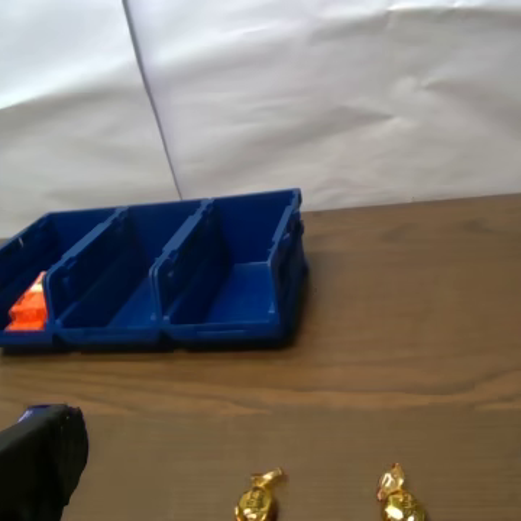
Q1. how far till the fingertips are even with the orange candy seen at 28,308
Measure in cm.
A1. Roughly 27.6 centimetres

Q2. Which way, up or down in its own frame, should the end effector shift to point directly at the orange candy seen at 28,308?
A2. Down

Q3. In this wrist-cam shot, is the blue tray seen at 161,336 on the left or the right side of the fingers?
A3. Left

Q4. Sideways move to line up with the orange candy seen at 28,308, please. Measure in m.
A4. Left 0.259 metres

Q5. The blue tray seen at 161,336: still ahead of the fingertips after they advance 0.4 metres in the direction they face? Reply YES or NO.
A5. NO

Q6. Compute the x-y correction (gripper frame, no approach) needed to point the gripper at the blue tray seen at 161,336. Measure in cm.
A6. Left 12.7 centimetres, down 16.2 centimetres

